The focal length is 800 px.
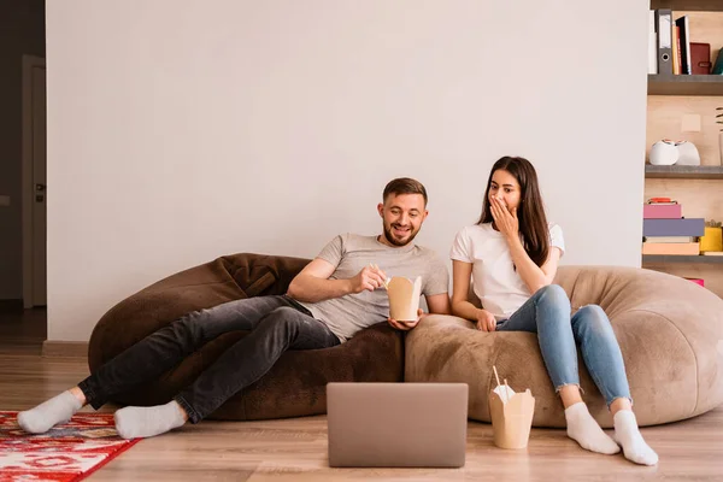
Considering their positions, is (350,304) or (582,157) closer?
(350,304)

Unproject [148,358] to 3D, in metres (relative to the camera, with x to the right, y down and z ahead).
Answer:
(-0.66, 0.36, 2.48)

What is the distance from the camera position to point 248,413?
103 inches

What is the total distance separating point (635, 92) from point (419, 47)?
1035mm

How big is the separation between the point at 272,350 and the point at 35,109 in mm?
5042

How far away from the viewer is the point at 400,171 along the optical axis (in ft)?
12.5

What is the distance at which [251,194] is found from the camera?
3848 millimetres

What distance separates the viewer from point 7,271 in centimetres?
680

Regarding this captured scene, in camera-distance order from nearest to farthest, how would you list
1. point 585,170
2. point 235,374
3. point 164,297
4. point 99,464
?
point 99,464
point 235,374
point 164,297
point 585,170

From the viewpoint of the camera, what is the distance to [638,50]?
3773 mm

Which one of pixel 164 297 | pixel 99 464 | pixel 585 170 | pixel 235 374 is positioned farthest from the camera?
pixel 585 170

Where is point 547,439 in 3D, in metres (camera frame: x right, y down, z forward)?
(0.55, 0.59, 2.38)

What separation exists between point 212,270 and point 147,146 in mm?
825

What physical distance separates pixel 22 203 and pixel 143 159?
3.38 m

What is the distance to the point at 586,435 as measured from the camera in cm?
225

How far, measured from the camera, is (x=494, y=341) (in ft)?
8.50

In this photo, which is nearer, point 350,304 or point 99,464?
point 99,464

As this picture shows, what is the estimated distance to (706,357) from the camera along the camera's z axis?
2602mm

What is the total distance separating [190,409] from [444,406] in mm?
795

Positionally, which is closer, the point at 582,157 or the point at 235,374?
the point at 235,374

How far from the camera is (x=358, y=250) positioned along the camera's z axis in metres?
3.03

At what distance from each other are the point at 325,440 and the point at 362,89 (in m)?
1.95

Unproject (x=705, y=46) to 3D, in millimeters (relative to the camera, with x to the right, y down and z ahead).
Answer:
(1758, -994, 4105)
